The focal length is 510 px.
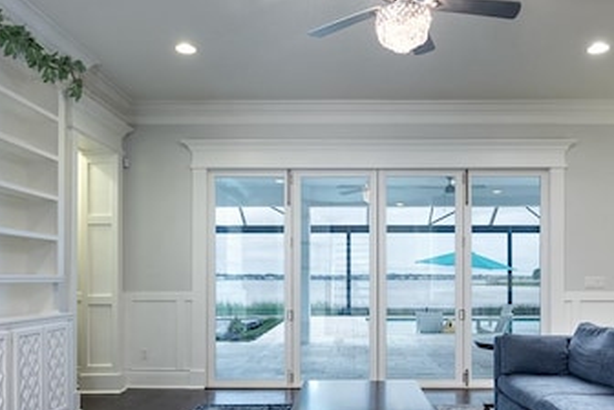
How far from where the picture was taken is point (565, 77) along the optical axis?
462 centimetres

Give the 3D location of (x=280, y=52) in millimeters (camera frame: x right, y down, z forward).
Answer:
(-187, -1188, 4310)

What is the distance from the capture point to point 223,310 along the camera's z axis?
5399 mm

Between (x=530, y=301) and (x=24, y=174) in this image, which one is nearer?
(x=24, y=174)

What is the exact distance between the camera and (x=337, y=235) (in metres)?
5.40

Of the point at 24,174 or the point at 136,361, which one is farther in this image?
the point at 136,361

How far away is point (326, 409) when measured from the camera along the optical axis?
2546mm

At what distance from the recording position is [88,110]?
484cm

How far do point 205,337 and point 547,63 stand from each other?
414 centimetres

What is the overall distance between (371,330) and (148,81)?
127 inches

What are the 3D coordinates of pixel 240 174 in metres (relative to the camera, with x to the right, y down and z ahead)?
(-0.67, -0.28, 5.53)

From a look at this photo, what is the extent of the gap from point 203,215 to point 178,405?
1932mm

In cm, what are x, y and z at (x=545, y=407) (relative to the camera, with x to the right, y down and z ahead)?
(139, 118, 275)

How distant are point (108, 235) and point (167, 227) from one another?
57 cm

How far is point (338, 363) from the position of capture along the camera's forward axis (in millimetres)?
5252

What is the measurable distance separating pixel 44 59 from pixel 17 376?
2.23 m

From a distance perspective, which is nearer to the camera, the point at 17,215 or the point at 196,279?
the point at 17,215

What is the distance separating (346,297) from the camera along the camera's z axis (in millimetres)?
5313

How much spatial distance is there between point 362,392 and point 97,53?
3.45 m

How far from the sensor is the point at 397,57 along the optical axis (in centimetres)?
434

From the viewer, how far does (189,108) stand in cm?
560
